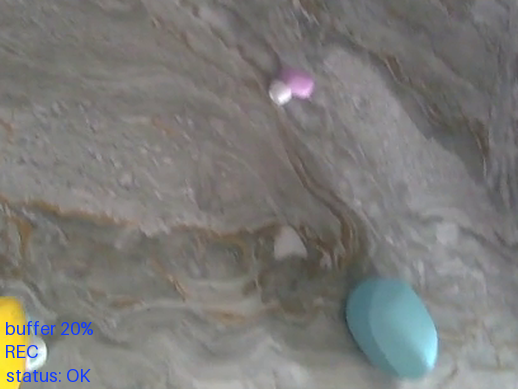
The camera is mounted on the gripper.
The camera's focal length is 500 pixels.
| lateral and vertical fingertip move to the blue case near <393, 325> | right: 66mm; down: 138mm |
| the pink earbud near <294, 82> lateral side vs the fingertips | right |
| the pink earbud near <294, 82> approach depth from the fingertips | 202mm |
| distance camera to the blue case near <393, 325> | 269mm |
